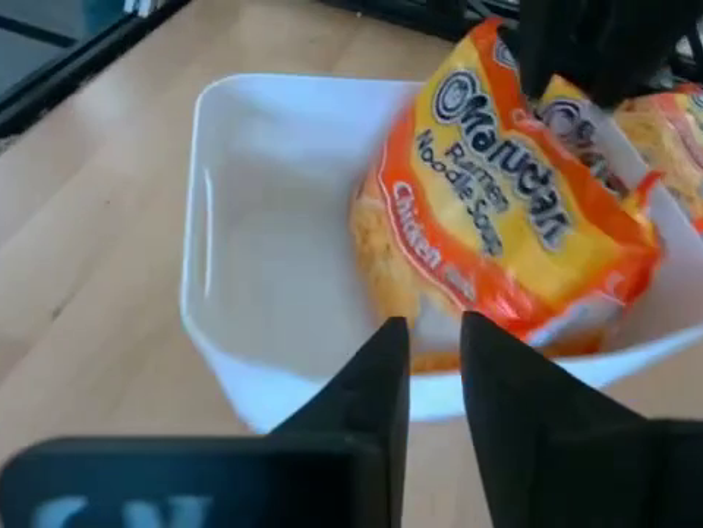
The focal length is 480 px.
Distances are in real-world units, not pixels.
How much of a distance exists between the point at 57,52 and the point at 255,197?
18.4 centimetres

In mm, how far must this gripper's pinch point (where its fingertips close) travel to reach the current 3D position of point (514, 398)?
40

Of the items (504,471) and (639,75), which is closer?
(504,471)

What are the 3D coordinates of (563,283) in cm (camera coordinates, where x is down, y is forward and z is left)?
(0.7, 16.4, -7.4)

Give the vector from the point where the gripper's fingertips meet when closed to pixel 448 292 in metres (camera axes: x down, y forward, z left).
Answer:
(-0.008, 0.079, -0.022)

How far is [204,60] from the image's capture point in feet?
1.151

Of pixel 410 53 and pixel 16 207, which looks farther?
pixel 410 53

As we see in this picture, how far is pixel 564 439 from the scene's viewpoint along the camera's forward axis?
0.183 feet

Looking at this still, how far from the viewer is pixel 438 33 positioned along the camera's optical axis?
1.358 ft

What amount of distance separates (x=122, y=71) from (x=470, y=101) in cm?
25.1

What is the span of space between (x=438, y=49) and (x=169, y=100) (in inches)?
8.94

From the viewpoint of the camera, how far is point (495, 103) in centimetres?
19.1

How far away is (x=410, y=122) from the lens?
0.724 ft

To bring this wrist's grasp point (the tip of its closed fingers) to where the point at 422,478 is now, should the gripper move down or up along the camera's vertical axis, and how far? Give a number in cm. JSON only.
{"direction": "down", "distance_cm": 6.9}

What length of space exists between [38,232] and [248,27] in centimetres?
23.7

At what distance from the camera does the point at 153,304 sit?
22.7cm

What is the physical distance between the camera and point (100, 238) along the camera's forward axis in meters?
0.245

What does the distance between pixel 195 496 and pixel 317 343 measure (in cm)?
18.8

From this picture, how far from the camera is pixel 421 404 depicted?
7.51 inches

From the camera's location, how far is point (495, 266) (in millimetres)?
176

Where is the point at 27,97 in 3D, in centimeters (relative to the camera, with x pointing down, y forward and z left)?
(-9.9, 29.6, 19.4)

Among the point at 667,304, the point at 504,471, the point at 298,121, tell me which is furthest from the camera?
the point at 298,121

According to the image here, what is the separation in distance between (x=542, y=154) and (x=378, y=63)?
241 millimetres

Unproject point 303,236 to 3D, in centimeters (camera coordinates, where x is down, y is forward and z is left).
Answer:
(-1.5, 26.3, 2.5)

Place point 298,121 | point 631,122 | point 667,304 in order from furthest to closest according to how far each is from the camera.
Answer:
point 631,122
point 298,121
point 667,304

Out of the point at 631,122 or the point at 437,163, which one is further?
the point at 631,122

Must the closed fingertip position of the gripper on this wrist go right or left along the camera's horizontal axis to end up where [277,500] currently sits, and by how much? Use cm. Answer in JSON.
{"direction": "left", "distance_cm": 2.3}
